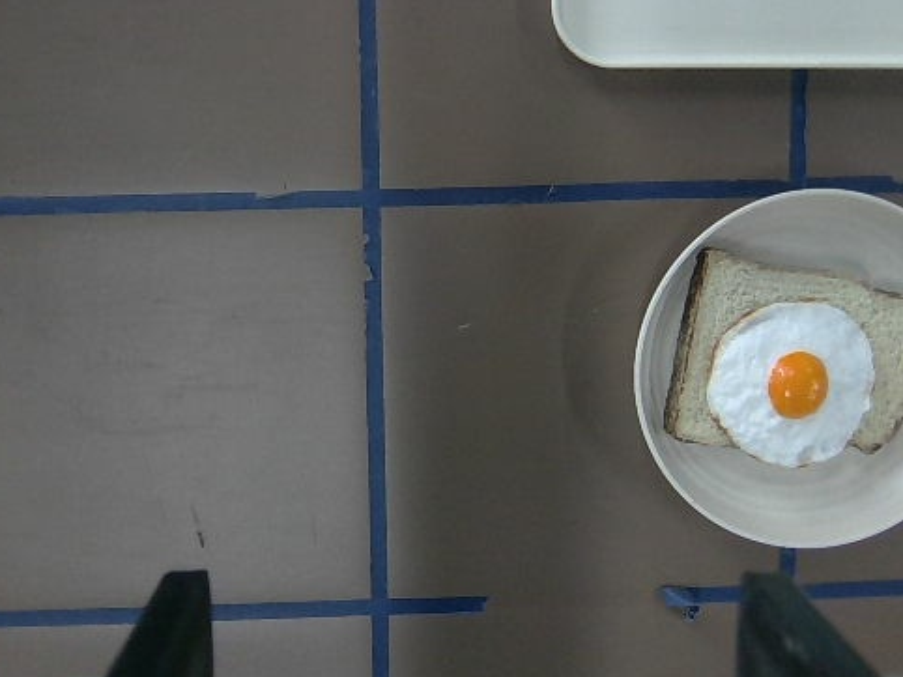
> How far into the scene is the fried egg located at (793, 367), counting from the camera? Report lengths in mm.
Around 466 mm.
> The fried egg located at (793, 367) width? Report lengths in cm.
Around 9.2 cm.
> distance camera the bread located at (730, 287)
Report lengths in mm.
Around 471 mm.
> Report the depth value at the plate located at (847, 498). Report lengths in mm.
Around 493 mm.
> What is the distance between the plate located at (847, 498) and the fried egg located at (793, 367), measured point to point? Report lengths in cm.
Around 9.3 cm.
